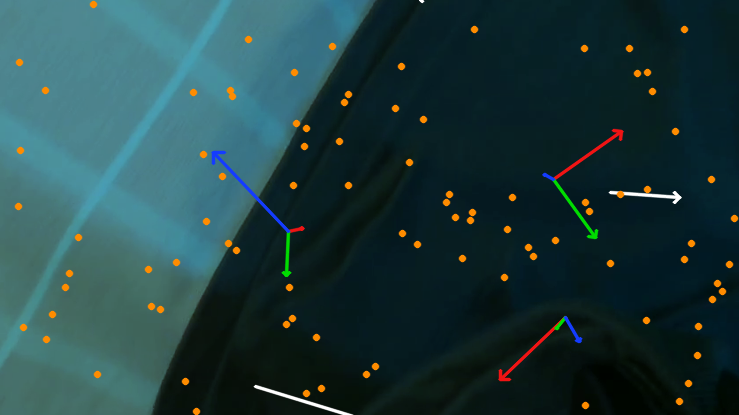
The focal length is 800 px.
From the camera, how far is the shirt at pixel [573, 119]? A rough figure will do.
About 280 mm from the camera.
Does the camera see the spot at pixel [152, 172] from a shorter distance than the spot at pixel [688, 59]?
Yes
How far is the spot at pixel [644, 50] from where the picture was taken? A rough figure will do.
Around 291 mm.
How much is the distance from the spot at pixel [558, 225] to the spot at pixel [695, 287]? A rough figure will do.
Best guess: 74 mm.
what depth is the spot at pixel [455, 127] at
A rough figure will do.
Roughly 259 mm from the viewpoint.
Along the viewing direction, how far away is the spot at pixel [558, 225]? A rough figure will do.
281 mm or so.
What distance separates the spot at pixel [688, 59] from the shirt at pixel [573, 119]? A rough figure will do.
It comes to 57 mm.
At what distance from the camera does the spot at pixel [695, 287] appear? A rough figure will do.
The depth is 316 mm.
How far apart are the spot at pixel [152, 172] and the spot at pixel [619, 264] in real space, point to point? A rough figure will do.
They're about 173 mm apart.
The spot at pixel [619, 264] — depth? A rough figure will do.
Maybe 295 mm.
